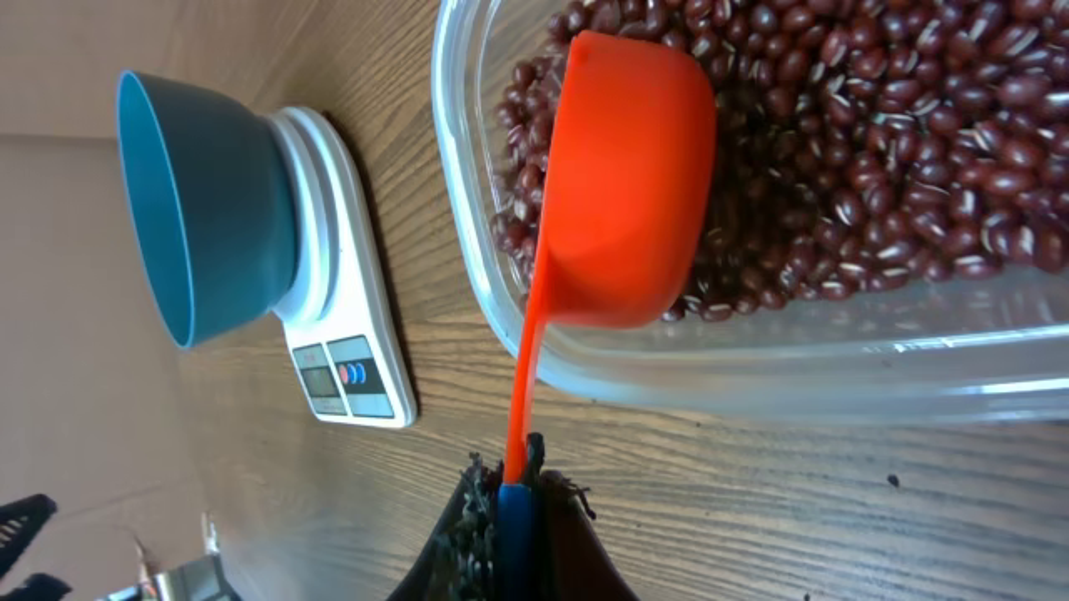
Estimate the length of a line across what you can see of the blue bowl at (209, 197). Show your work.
Actual size ≈ 13.7 cm
Edges: (181, 84), (241, 323)
Apparent size = √((241 − 181)² + (323 − 84)²) = 246 px
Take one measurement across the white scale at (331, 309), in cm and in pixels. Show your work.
Actual size ≈ 21.3 cm
Edges: (283, 108), (362, 424)
Apparent size = √((362 − 283)² + (424 − 108)²) = 326 px
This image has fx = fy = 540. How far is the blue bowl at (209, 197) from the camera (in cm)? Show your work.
Distance from the camera = focal length × actual size ÷ apparent size = 540 × 13.7 ÷ 246 = 30.1 cm
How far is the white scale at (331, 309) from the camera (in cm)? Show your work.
Distance from the camera = focal length × actual size ÷ apparent size = 540 × 21.3 ÷ 326 = 35.3 cm
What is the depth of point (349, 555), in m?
0.476
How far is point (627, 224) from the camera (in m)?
0.100
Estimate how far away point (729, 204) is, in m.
0.133
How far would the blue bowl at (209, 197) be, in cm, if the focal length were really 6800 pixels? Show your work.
Distance from the camera = focal length × actual size ÷ apparent size = 6800 × 13.7 ÷ 246 = 378.7 cm
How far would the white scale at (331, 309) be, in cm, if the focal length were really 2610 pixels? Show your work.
Distance from the camera = focal length × actual size ÷ apparent size = 2610 × 21.3 ÷ 326 = 170.5 cm
